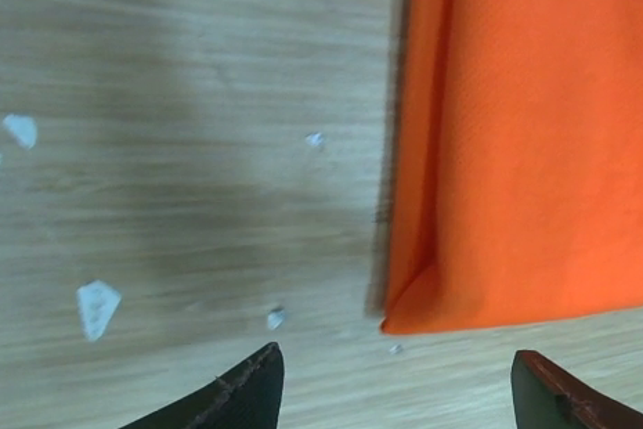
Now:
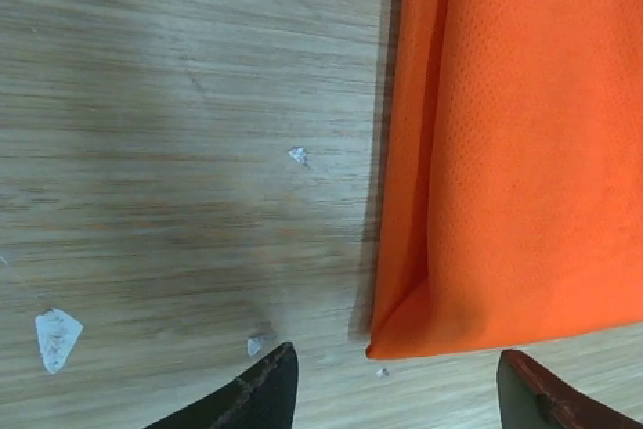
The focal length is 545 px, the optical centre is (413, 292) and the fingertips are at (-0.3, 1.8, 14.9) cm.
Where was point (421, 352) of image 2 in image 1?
[432, 329]
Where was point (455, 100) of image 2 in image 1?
[461, 88]
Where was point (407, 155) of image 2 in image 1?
[416, 140]
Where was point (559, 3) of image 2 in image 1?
out of view
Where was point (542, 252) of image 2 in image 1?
[548, 233]
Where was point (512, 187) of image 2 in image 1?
[517, 170]
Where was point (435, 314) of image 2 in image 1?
[445, 293]
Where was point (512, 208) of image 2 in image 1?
[517, 190]
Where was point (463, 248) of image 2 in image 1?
[470, 229]
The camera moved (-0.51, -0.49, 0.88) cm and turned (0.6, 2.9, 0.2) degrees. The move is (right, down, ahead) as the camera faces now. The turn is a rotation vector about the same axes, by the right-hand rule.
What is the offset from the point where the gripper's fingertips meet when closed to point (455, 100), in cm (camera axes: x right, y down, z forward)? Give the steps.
Match in image 1: (461, 88)
Lens distortion: small
Without the rotation = (461, 88) rotated by (-0.6, -2.9, -0.2) degrees = (432, 95)
Disparity in x = 432 - 455 = -23 px
Pixels from centre = 432 - 413 = 19 px
Depth = (focal length × move right - pixels from centre × move ahead) / disparity = (545 × (-0.51) - 19 × 0.88) / (-23) = (-277.95 - 16.72) / (-23) = -294.67 / (-23) = 12.8 cm
Right of the camera = (x - centre x) × depth / focal length = (455 - 413) × 12.8 / 545 = 1.0 cm
Down from the camera = (y - centre y) × depth / focal length = (100 - 292) × 12.8 / 545 = -4.5 cm
Offset = (right, down, depth) - fingertips = (1.0, -4.5, 12.8) - (-0.3, 1.8, 14.9) = (1.3, -6.3, -2.1) cm
Between the fingers? no
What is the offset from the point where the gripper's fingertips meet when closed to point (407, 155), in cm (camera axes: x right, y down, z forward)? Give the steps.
Match in image 1: (416, 140)
Lens distortion: small
Without the rotation = (416, 140) rotated by (-0.6, -2.9, -0.2) degrees = (388, 146)
Disparity in x = 388 - 407 = -19 px
Pixels from centre = 388 - 413 = -25 px
Depth = (focal length × move right - pixels from centre × move ahead) / disparity = (545 × (-0.51) - (-25) × 0.88) / (-19) = (-277.95 - (-22)) / (-19) = -255.95 / (-19) = 13.5 cm
Right of the camera = (x - centre x) × depth / focal length = (407 - 413) × 13.5 / 545 = -0.1 cm
Down from the camera = (y - centre y) × depth / focal length = (155 - 292) × 13.5 / 545 = -3.4 cm
Offset = (right, down, depth) - fingertips = (-0.1, -3.4, 13.5) - (-0.3, 1.8, 14.9) = (0.2, -5.2, -1.4) cm
Between the fingers? no
